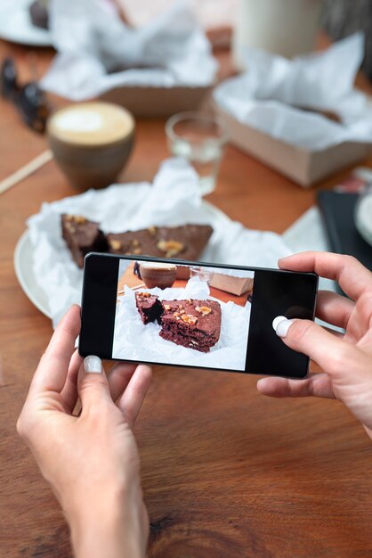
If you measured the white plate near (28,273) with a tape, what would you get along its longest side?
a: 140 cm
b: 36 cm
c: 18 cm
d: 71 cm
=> c: 18 cm
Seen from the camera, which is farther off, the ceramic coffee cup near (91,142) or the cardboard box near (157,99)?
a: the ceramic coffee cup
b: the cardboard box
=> b: the cardboard box
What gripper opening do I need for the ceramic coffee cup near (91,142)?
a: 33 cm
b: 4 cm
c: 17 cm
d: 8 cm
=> d: 8 cm
